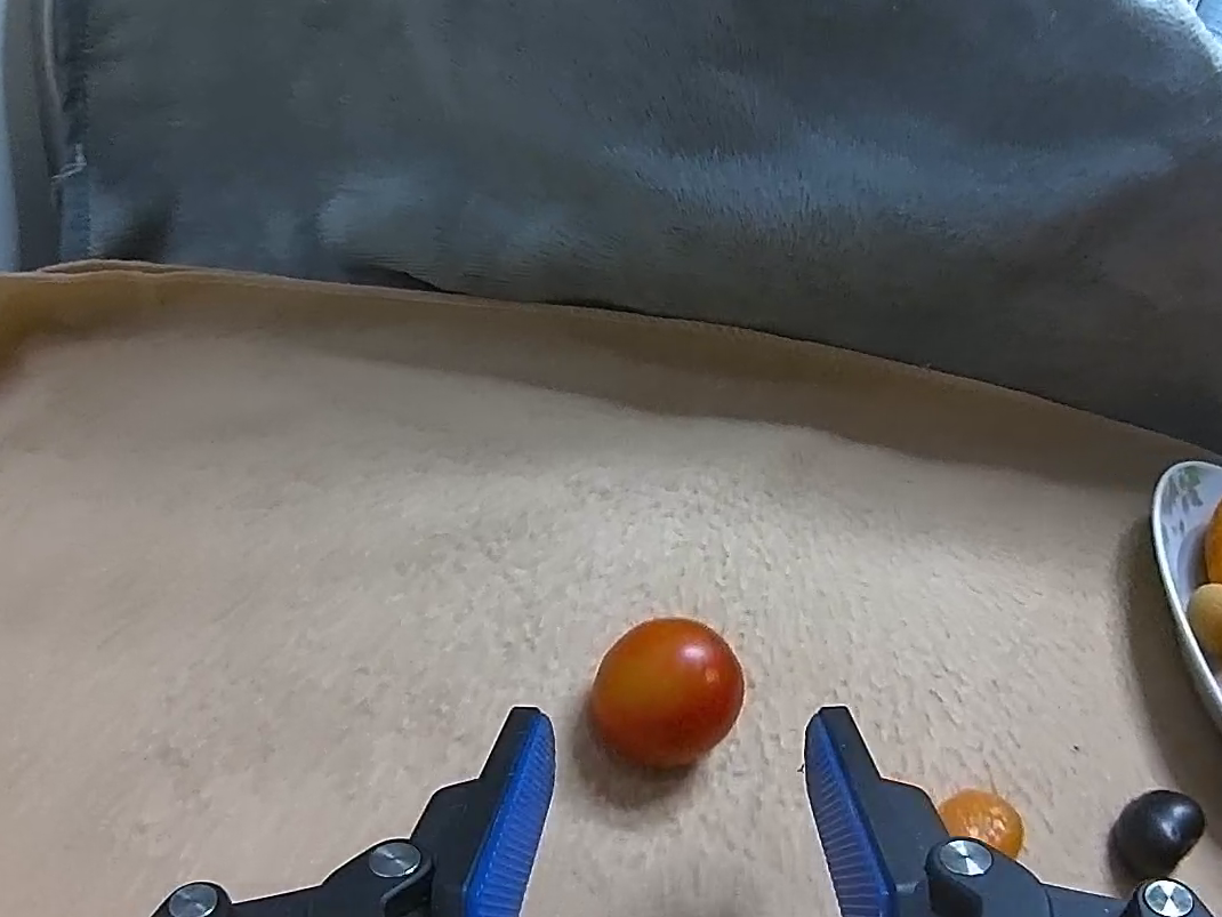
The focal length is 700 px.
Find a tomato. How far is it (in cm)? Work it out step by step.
Position in the image: (666, 692)
Opposite edges: (607, 753), (723, 636)
Size in pixels = √((723 − 607)² + (753 − 636)²) = 165 px
Physical size ≈ 3.5 cm
Distance = focal length × physical size ÷ size in pixels = 700 × 3.5 ÷ 165 = 14.8 cm
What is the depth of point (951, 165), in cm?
17.9
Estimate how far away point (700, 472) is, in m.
0.206
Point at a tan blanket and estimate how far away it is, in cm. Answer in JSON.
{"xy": [239, 527], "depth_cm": 15.7}
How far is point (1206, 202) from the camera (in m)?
0.177
